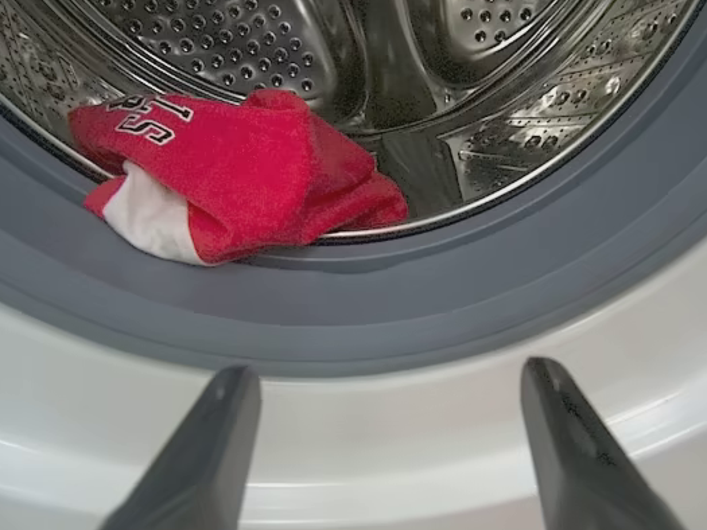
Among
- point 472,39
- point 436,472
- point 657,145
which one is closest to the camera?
point 657,145

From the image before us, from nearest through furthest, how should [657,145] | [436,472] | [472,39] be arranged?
[657,145], [436,472], [472,39]

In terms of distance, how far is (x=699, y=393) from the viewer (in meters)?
0.259

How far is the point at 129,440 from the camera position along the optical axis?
0.877ft

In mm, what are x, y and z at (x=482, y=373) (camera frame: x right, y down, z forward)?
(52, 45, 259)

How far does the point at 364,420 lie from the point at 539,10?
0.364m

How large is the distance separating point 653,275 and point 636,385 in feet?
0.195

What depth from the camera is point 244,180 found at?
0.852ft

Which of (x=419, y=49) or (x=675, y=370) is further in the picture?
(x=419, y=49)

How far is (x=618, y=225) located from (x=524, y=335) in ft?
0.183

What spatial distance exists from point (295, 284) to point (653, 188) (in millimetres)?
138

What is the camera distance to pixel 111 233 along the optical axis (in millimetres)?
251

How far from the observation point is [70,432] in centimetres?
26.1

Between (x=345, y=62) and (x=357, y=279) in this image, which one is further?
(x=345, y=62)

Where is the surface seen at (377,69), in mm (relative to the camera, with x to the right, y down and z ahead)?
(19, -153, 519)

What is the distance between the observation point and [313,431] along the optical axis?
0.897 ft

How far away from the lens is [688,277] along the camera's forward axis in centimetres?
23.1

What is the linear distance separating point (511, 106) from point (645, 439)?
0.952ft

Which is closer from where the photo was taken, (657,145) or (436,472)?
(657,145)

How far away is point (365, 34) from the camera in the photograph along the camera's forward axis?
1.636ft

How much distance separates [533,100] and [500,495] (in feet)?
0.974

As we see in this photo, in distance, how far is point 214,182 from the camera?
257 millimetres

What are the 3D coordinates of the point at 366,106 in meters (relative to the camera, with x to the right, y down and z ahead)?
(0.011, -0.128, 0.541)
